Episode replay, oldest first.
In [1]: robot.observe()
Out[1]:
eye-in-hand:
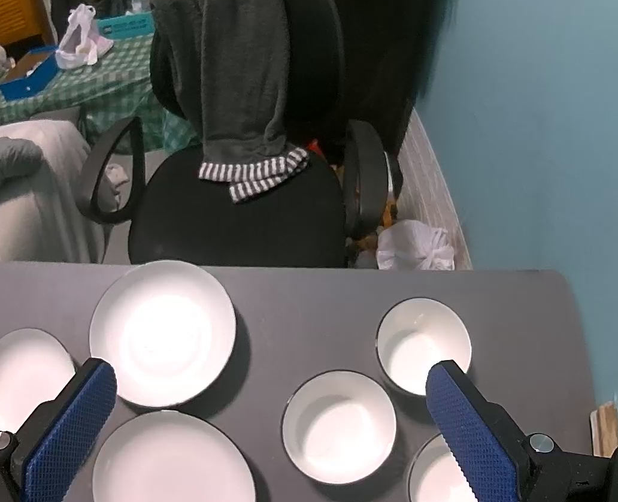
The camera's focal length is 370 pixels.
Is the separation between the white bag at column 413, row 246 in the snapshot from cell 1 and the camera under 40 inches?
Yes.

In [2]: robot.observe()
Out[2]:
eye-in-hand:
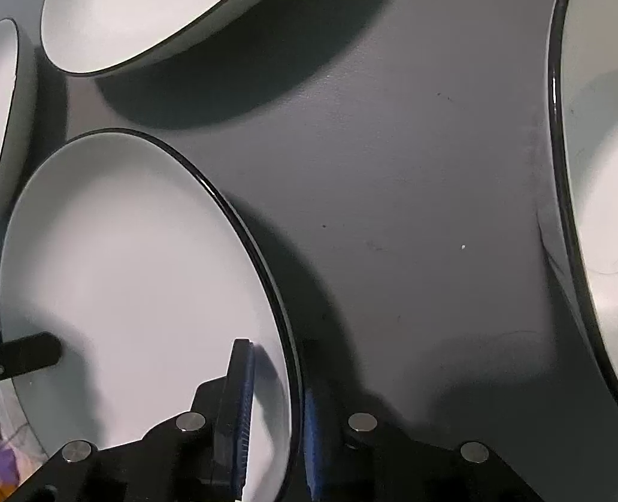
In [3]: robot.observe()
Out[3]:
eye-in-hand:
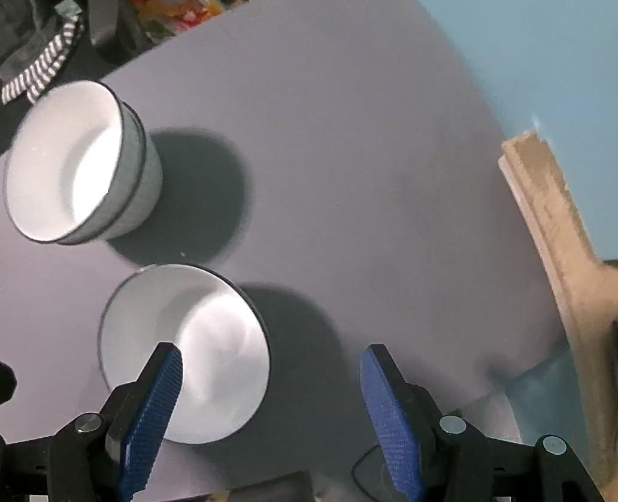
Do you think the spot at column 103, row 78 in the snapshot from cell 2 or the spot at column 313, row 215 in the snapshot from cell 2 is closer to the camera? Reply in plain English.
The spot at column 313, row 215 in the snapshot from cell 2.

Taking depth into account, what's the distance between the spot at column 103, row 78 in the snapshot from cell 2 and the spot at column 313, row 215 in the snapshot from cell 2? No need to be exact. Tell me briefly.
About 5 inches, straight-line.

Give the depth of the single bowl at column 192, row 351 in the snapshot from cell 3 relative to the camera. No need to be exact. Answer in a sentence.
Its depth is about 10 inches.

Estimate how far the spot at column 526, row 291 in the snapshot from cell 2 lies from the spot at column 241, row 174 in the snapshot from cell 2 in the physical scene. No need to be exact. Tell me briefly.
~4 inches

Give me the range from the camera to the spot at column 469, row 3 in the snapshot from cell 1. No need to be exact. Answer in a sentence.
It's 26 inches away.

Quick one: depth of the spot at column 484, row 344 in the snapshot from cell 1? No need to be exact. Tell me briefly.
Maybe 17 inches.

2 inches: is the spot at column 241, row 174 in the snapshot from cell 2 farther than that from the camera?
Yes.

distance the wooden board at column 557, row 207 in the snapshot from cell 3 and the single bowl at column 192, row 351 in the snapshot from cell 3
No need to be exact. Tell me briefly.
11 inches

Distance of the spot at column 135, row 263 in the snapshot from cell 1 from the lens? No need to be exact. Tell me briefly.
Looks like 27 inches.

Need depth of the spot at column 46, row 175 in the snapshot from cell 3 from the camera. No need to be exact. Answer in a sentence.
The camera is 9 inches from the spot at column 46, row 175 in the snapshot from cell 3.

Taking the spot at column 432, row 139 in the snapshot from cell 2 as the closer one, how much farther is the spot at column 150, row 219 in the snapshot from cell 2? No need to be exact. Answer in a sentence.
That's about 1 inch.

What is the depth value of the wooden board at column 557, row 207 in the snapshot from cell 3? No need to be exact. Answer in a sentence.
It's roughly 8 inches from the lens.

